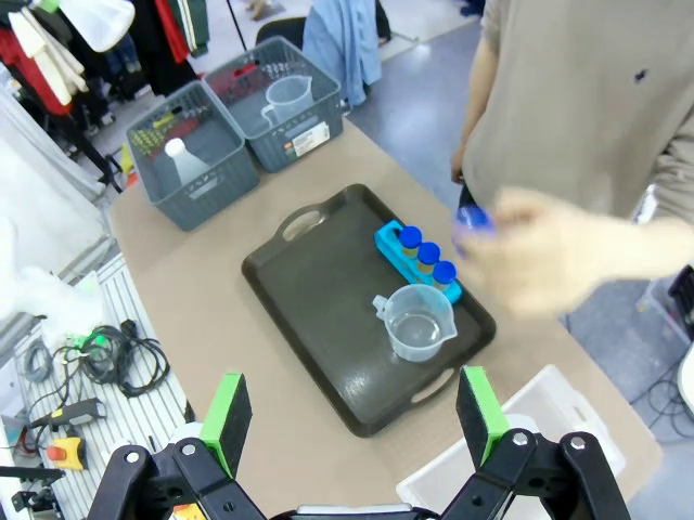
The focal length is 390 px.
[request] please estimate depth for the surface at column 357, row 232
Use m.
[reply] Approximately 0.734m.
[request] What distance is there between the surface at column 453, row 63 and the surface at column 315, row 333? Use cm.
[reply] Approximately 223.3cm.
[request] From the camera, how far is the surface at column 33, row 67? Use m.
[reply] Approximately 1.168m.
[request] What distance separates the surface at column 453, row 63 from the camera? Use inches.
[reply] Approximately 87.8in.
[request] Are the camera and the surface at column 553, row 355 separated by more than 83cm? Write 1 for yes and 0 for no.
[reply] 0
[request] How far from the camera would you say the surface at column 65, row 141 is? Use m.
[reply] Approximately 2.419m.
